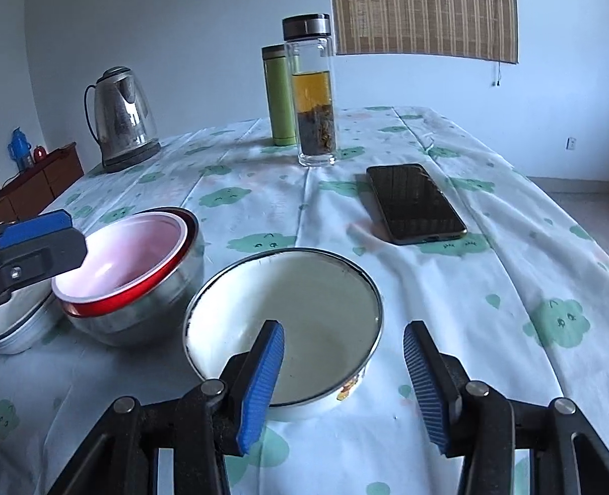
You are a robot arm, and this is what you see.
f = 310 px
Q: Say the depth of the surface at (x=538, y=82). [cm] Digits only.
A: 137.7
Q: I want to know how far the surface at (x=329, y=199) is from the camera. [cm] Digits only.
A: 33.7
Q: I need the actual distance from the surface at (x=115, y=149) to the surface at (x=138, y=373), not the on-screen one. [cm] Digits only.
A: 63.2
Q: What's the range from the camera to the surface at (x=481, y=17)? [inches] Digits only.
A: 48.6
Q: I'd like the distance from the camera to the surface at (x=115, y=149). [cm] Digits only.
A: 61.3
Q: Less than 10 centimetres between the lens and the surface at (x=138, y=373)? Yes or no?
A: No
